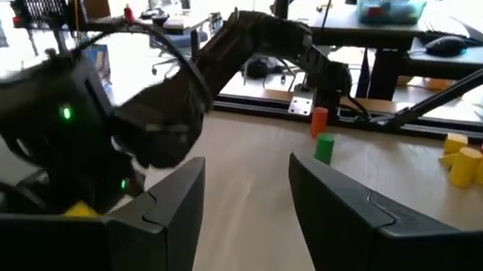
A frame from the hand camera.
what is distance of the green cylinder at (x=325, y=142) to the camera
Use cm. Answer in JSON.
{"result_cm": 54.3}
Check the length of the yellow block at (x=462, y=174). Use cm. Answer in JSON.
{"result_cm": 6.7}
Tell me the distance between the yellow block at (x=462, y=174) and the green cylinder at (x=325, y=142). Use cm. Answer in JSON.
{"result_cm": 22.6}
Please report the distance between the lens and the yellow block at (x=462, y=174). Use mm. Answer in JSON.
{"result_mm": 501}
